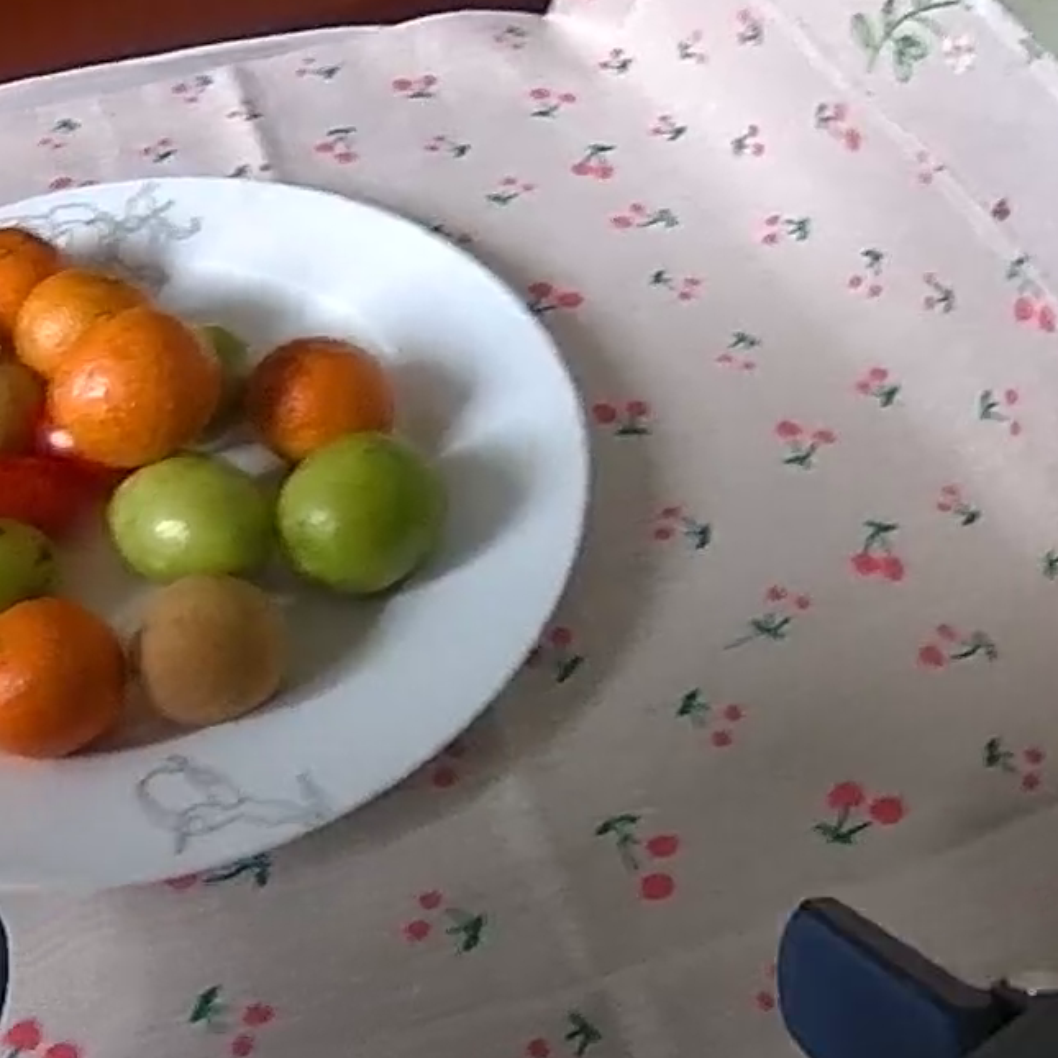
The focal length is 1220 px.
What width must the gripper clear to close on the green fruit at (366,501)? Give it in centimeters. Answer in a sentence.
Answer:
To grasp the green fruit at (366,501), the gripper must open about 3.1 cm.
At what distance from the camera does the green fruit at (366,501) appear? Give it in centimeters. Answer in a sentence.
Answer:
From the lens, the green fruit at (366,501) is about 22.4 cm away.
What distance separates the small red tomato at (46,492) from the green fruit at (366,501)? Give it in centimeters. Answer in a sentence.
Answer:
The segment joining the small red tomato at (46,492) and the green fruit at (366,501) has a length of 6.8 cm.
